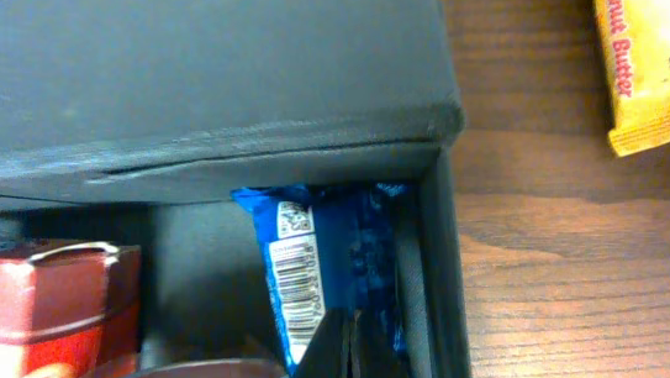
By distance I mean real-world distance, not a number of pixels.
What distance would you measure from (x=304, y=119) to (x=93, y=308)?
0.109m

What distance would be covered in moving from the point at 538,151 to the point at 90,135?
5.76 inches

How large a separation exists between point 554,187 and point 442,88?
9.7cm

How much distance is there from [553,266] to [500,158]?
0.045 m

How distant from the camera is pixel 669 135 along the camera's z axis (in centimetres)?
13.6

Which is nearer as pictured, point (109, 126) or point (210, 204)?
point (109, 126)

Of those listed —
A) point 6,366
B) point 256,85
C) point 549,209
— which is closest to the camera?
point 256,85

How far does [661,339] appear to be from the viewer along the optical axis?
14.1 centimetres

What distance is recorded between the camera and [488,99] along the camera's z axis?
6.14 inches

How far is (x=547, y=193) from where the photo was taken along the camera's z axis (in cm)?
15.0

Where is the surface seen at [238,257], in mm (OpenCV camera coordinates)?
(-38, 27, 161)

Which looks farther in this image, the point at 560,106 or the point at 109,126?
the point at 560,106

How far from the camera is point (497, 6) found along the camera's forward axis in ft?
0.519

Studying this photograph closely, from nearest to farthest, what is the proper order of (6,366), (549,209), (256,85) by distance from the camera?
(256,85), (6,366), (549,209)

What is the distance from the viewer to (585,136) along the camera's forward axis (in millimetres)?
150

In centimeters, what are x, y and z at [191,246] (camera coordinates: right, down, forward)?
(-5.8, 2.3, 16.3)

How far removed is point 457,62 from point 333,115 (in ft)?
0.330

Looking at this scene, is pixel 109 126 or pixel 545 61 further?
pixel 545 61

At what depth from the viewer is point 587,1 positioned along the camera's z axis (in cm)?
15.4

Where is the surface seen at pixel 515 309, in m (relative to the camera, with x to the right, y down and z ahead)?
(0.068, 0.045, 0.149)

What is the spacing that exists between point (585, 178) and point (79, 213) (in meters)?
0.201

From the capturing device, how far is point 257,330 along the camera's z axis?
156 mm

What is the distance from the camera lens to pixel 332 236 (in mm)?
119
